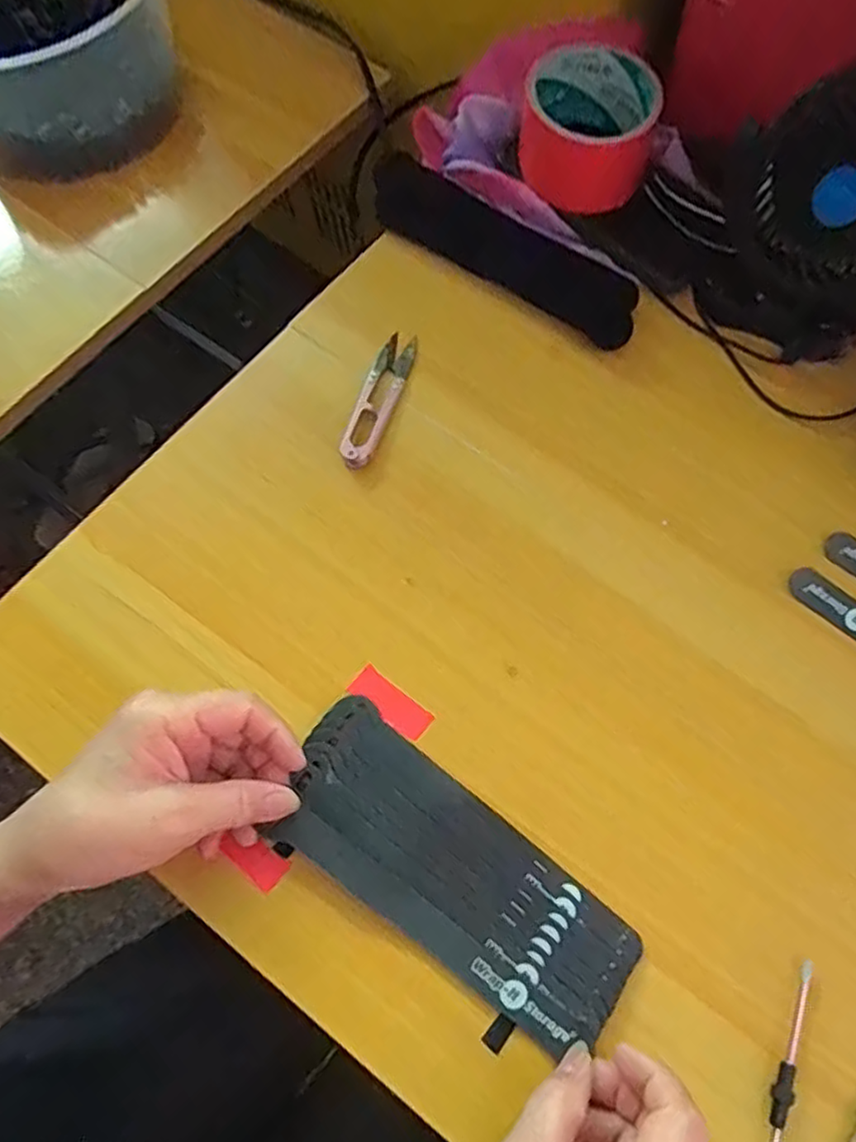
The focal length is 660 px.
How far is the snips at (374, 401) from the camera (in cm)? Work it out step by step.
Endpoints: (412, 338), (353, 470)
Real size ~ 9.0 cm
Size in pixels = sqrt((412 - 353)**2 + (470 - 338)**2) = 145 px
Depth = focal length * real size / size in pixels = 660 * 9.0 / 145 = 41.0 cm
